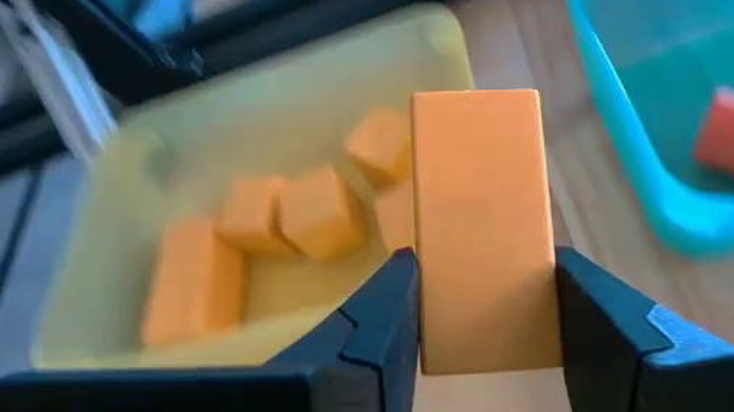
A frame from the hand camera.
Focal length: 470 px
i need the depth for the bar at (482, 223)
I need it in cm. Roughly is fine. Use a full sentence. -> The bar at (482, 223) has a depth from the camera of 10 centimeters.
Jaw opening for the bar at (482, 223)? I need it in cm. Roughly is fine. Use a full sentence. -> The estimated width of the bar at (482, 223) is 3 centimeters.
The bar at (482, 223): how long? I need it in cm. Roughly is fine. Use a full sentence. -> The span of the bar at (482, 223) along its longest direction is 6 centimeters.
